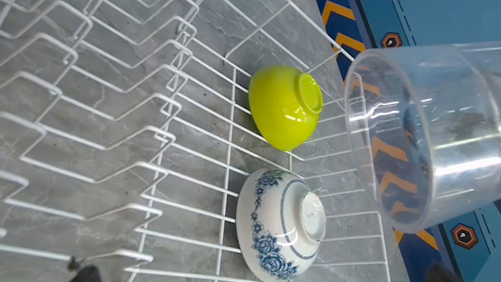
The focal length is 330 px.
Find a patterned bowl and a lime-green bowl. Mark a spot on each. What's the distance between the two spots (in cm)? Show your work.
Patterned bowl: at (279, 211), depth ≈ 33.2 cm
Lime-green bowl: at (285, 98), depth ≈ 40.4 cm
Offset across the image ≈ 10.6 cm
Depth offset = 40.4 − 33.2 = 7.2 cm
Straight-line distance = √(offset across the image² + depth offset²) = √(10.6² + 7.2²) = 12.8 cm
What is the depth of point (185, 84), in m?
0.39
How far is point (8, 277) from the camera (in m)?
0.22
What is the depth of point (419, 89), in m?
0.15
